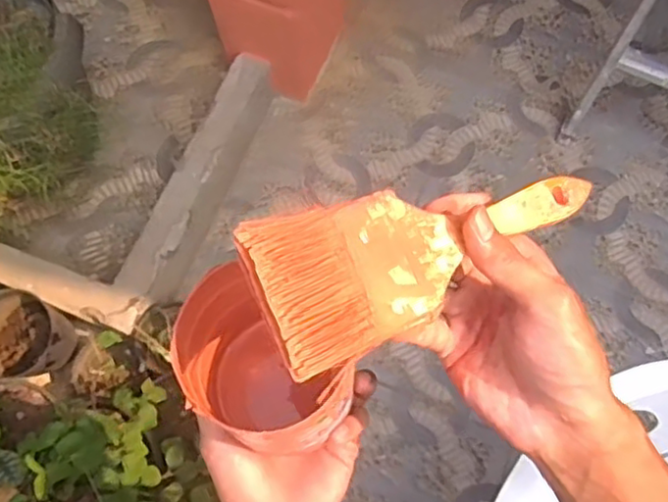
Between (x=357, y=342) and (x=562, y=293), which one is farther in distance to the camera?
(x=562, y=293)

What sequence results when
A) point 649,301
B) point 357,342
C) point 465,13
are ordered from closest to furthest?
1. point 357,342
2. point 649,301
3. point 465,13

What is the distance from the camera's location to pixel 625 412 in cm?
31.8

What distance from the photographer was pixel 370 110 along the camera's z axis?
1.66m

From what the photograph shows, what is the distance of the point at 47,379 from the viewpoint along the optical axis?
1521mm

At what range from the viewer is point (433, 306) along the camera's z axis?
297 mm

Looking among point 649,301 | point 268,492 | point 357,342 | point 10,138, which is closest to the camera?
point 357,342

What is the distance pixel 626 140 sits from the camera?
160.4 centimetres

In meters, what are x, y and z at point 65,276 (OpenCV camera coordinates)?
(-0.547, 0.051, 1.431)

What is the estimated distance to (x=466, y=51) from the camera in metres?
1.68

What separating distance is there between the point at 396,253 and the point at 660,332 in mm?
1383

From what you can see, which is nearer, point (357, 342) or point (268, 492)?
point (357, 342)

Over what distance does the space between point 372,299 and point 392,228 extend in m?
0.04

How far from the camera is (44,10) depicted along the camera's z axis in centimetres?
137.5

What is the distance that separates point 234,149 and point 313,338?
1319 millimetres

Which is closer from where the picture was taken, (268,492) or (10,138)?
(268,492)

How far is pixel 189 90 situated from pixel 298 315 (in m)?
1.53

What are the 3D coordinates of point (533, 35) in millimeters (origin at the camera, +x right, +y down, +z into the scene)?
(520, -559, 1679)

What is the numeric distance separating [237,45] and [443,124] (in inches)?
20.66

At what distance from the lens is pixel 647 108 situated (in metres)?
1.63

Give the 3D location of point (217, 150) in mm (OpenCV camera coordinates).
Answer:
(-253, -224, 1508)

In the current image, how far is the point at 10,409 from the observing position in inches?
46.94

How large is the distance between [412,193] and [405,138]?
0.446ft
